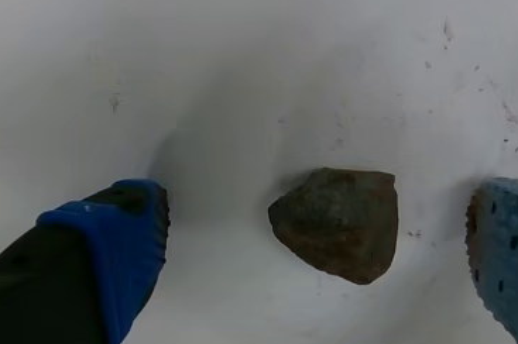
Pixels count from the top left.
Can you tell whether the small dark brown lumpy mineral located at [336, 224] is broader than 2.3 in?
No

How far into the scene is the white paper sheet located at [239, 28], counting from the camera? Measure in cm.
Approximately 10.1 cm

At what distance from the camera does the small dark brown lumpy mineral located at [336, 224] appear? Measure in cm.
Approximately 9.8 cm

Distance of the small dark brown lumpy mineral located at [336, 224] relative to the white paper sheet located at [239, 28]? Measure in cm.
Approximately 4.0 cm

